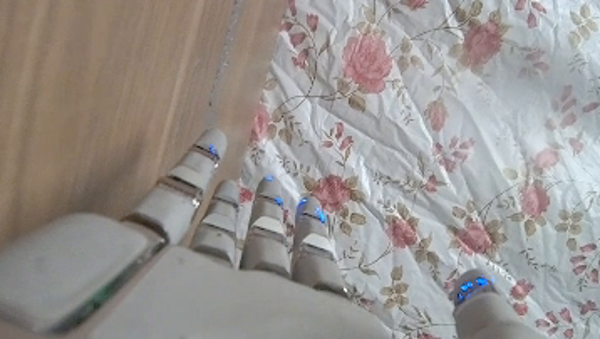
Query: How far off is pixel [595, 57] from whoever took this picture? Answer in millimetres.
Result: Close to 557 millimetres.
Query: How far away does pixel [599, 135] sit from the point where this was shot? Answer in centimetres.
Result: The camera is 57.4 centimetres from pixel [599, 135].
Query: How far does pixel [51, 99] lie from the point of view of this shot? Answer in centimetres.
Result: I'd estimate 12.7 centimetres.
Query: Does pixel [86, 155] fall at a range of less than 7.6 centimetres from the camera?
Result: no
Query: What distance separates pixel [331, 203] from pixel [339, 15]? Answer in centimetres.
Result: About 26.1 centimetres.
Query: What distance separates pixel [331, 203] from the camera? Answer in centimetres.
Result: The camera is 58.1 centimetres from pixel [331, 203].
